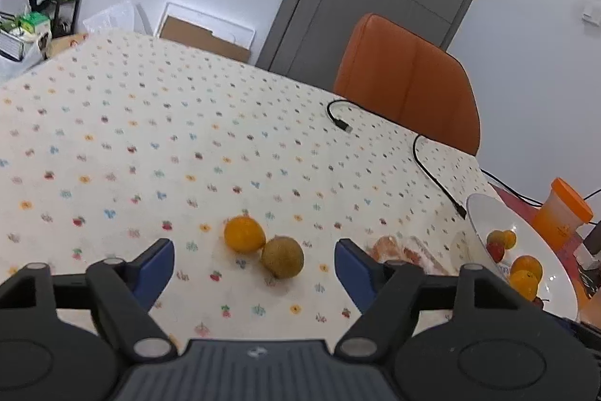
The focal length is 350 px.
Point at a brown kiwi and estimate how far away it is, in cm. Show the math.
Pixel: (282, 257)
Endpoints: (269, 272), (298, 243)
Size in the image = sqrt((298 - 269)**2 + (272 - 243)**2) = 41 px
Actual size ~ 2.6 cm
Distance from the camera = focal length * actual size / size in the image = 350 * 2.6 / 41 = 22.2 cm
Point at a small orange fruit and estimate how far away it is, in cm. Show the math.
Pixel: (244, 235)
Endpoints: (228, 220), (258, 250)
Size in the image = sqrt((258 - 228)**2 + (250 - 220)**2) = 42 px
Actual size ~ 2.7 cm
Distance from the camera = focal length * actual size / size in the image = 350 * 2.7 / 42 = 22.5 cm
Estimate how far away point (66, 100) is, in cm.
28.9
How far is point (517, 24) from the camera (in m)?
1.124
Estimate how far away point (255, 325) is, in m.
0.186
